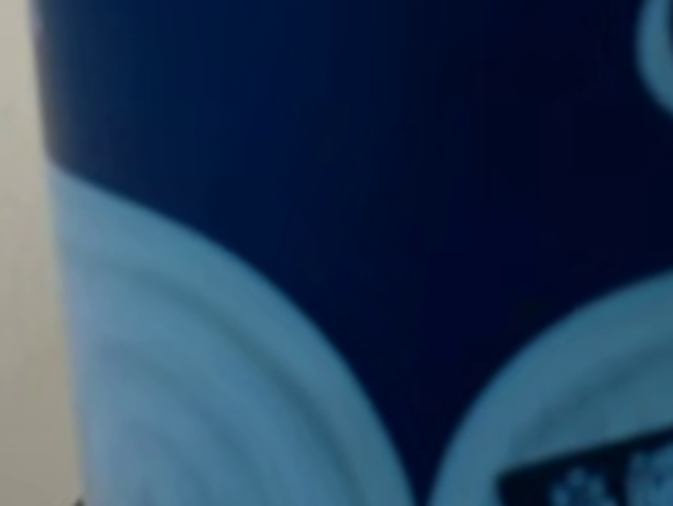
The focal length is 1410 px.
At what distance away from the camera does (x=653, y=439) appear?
0.067m

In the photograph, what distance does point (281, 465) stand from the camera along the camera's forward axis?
0.069 m

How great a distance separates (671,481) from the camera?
0.068 meters

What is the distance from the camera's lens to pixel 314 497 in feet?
0.225

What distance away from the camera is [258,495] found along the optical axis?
0.231 ft

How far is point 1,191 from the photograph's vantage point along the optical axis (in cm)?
39.5

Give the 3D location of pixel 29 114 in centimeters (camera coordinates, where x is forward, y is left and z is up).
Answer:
(40.0, 8.5, 3.8)

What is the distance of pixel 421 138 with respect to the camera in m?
0.060

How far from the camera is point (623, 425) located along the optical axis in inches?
2.60

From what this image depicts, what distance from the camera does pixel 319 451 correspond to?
0.221ft
